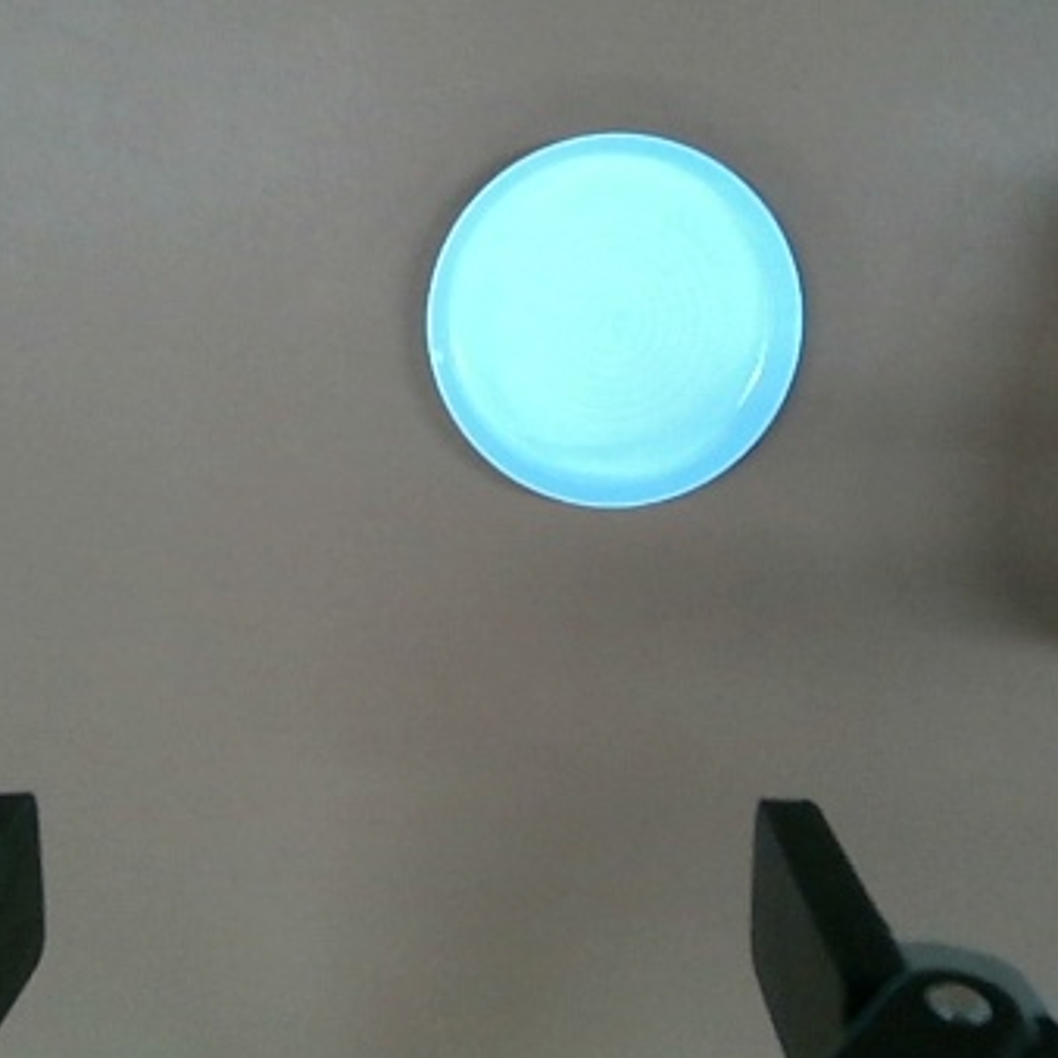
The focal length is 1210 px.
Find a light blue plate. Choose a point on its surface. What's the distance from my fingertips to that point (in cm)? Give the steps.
Where the fingertips would meet: pixel (396, 867), depth: about 16.4 cm
Light blue plate: pixel (619, 285), depth: about 61.0 cm
Forward = object depth - fingertip depth = 61.0 - 16.4 = 44.6 cm
Right of the fingertips: about 8.4 cm
Down from the fingertips: about -12.5 cm
Distance = sqrt(forward^2 + right^2 + down^2) = sqrt(44.6^2 + 8.4^2 + (-12.5)^2) = 47.1 cm
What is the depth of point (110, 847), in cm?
66.2
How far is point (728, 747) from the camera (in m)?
0.651
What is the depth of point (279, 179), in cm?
61.1
